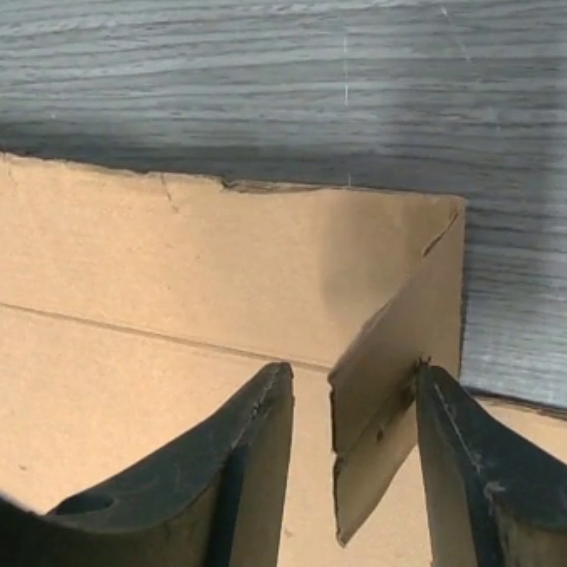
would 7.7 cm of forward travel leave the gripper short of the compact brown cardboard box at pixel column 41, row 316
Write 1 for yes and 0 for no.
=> 0
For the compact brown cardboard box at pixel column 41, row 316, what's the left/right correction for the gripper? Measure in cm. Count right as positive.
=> -10.4
